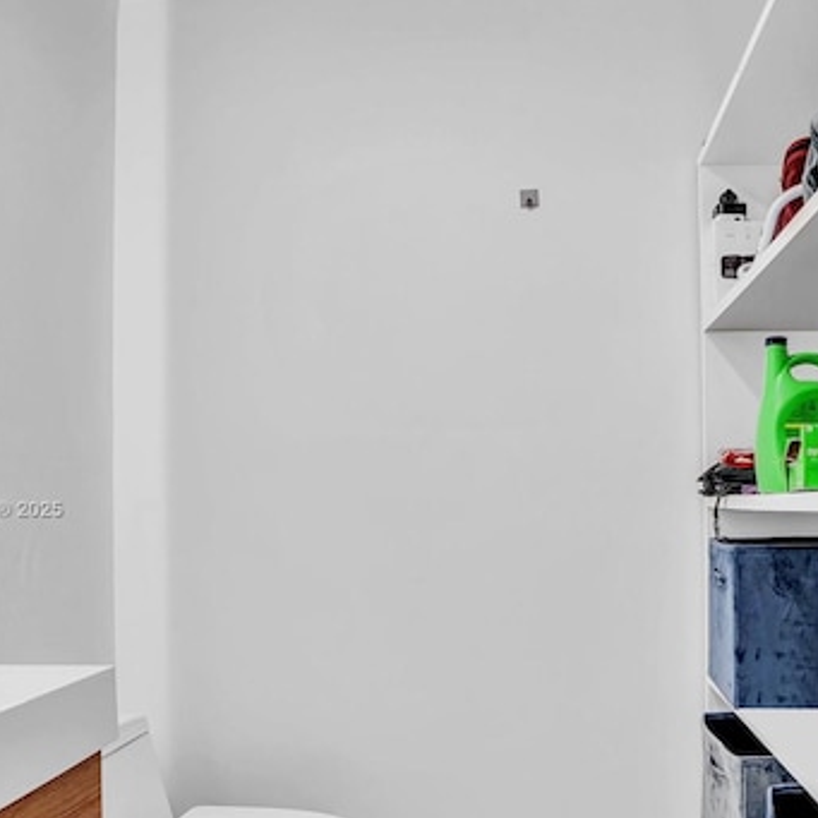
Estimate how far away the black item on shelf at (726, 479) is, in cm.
194.0
